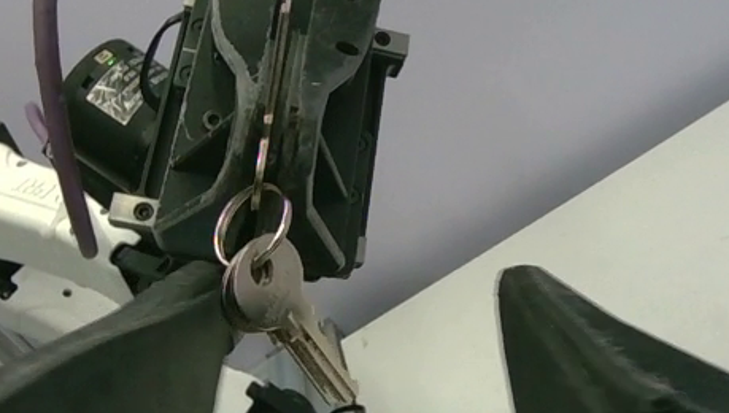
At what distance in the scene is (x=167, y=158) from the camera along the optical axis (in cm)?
22.9

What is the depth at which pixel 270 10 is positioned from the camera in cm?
20.5

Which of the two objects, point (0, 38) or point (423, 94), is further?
point (423, 94)

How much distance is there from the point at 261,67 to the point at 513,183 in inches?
26.11

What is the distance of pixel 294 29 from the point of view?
20.5 centimetres

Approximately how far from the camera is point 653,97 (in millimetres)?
804

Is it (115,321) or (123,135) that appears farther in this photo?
(123,135)

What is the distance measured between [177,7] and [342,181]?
0.523m

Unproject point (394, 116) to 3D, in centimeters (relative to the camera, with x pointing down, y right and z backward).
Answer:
(-9.9, 3.4, -75.9)

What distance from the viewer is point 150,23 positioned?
2.207 feet

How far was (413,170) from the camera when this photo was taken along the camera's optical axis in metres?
0.789

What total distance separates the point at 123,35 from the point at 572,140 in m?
0.507

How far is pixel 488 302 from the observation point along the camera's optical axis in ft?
2.382

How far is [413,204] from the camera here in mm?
804

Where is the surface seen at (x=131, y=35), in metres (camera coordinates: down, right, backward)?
(-0.167, -0.228, -0.674)

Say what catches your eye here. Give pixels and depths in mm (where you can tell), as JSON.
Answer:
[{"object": "dangling key", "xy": [267, 288], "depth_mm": 154}, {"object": "key ring", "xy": [254, 232]}]

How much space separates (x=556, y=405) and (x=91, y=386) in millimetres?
69

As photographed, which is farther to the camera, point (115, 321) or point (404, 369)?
point (404, 369)
